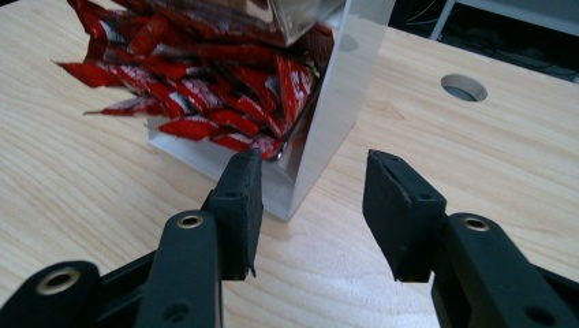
Q1. depth of the surface at 471,100
Measure in inches.
A1. 13.2 inches

Q2. Please report the distance between the lens and the surface at 130,152. Measure in inches.
A2. 9.5 inches

Q3. How far are the surface at 205,58 and the surface at 19,67 from each other in inches?
A3. 11.6 inches

Q4. Does the surface at 357,130 lie farther from the camera than the surface at 205,58?
A4. Yes

